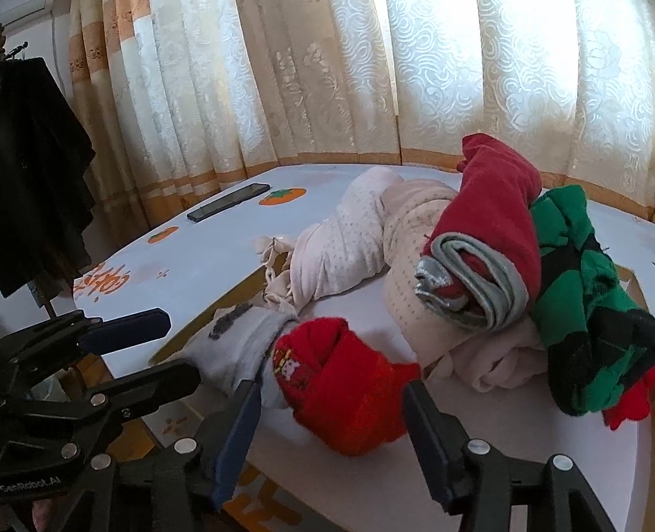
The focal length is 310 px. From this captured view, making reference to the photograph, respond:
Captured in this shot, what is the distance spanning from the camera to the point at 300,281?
9.98 inches

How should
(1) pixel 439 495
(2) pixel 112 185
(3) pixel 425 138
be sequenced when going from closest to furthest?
(1) pixel 439 495
(3) pixel 425 138
(2) pixel 112 185

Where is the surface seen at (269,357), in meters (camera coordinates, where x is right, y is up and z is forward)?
(-0.032, -0.050, 0.160)

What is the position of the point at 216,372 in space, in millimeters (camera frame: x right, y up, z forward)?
(-64, -59, 158)

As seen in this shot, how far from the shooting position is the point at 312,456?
0.465 feet

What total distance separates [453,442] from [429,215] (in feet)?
0.529

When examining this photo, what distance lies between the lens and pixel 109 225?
126.1 cm

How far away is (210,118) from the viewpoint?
0.740 m

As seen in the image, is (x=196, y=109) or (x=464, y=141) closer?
(x=464, y=141)

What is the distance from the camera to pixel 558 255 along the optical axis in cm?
13.8

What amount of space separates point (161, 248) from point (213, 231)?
0.099 m

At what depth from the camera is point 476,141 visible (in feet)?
0.684

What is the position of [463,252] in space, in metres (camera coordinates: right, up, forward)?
(0.062, 0.008, 0.130)

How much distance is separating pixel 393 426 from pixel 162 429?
0.148m

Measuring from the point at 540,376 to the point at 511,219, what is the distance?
10.8 cm

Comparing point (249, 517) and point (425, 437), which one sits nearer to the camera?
point (425, 437)

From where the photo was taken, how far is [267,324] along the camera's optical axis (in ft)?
0.587

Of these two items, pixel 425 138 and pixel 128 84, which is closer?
pixel 425 138

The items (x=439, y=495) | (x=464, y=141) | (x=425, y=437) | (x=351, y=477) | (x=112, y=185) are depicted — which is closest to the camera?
(x=439, y=495)

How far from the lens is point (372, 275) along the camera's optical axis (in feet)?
0.892

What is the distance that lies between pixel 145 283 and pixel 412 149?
538 mm

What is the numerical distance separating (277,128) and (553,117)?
0.632 meters

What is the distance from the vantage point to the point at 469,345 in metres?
0.147
